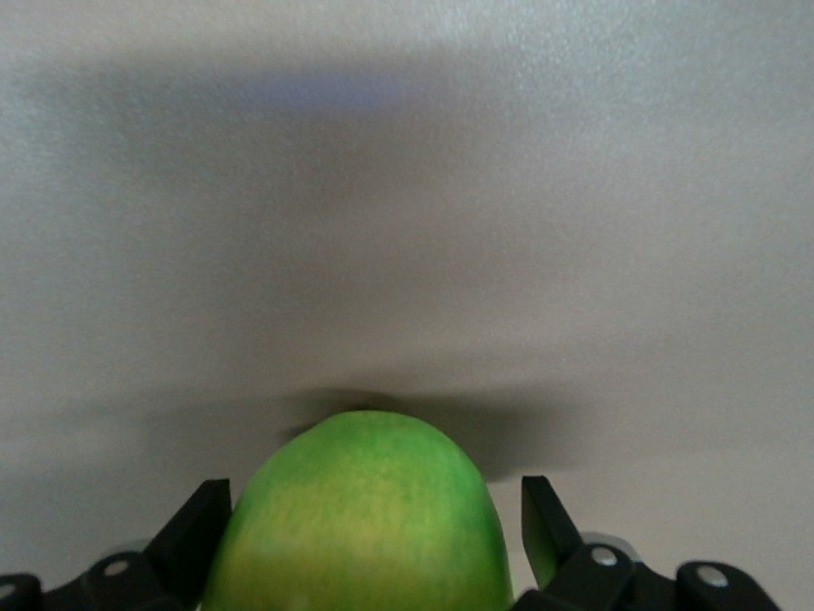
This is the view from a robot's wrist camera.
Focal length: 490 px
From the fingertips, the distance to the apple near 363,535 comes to 6.1 cm.
